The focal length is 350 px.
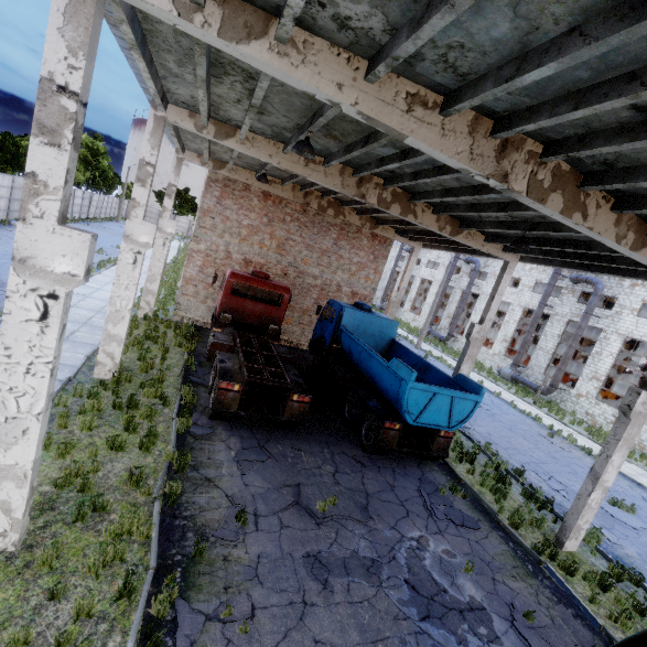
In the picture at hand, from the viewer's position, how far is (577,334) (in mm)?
27582

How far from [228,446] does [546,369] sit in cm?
3047

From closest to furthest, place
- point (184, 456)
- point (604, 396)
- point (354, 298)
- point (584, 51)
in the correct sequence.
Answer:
point (584, 51)
point (184, 456)
point (354, 298)
point (604, 396)

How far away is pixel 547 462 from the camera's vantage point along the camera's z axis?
1583 cm

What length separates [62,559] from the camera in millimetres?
5351

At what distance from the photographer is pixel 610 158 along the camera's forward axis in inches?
226

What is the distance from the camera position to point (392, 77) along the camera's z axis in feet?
16.3

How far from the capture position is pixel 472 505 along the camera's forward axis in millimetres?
10462

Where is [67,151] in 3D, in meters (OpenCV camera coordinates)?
(-3.00, -2.02, 4.14)

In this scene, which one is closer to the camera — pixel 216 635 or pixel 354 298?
pixel 216 635

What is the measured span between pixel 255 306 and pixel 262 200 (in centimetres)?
610

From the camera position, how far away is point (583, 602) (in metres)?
8.06

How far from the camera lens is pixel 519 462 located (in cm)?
1480

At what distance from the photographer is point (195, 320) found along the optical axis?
18535mm

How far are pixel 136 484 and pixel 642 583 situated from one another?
41.5 feet

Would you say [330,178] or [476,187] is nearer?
[476,187]

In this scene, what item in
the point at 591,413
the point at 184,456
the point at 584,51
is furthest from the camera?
the point at 591,413

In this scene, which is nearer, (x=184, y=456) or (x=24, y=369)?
(x=24, y=369)

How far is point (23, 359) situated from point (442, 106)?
6809 mm

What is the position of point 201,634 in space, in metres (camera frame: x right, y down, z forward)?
(-1.73, 4.40, 4.99)

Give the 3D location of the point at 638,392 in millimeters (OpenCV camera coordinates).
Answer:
(7874, 1732, 8825)

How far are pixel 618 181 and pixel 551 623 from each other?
8.57 m

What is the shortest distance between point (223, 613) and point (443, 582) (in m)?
4.60
